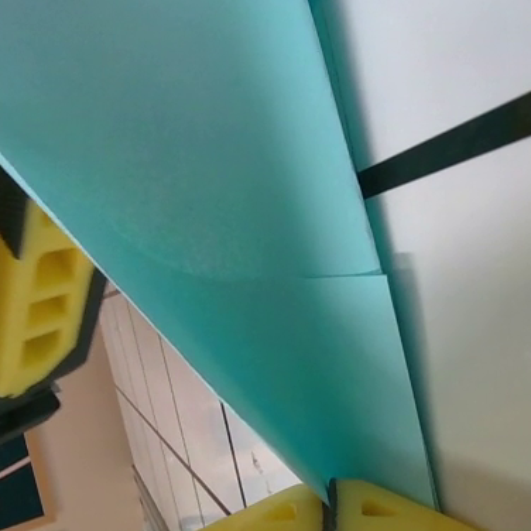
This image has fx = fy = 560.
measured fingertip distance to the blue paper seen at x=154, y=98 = 2.7 in.
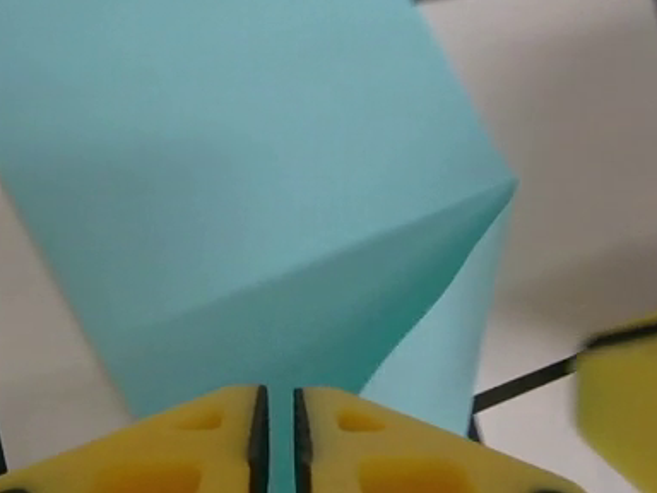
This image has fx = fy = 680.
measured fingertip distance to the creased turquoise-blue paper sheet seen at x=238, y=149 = 2.8 in.
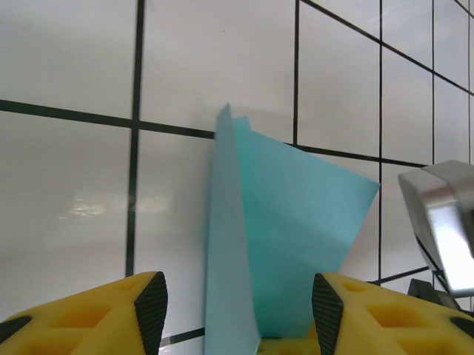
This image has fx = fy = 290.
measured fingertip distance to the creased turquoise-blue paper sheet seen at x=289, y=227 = 3.4 in.
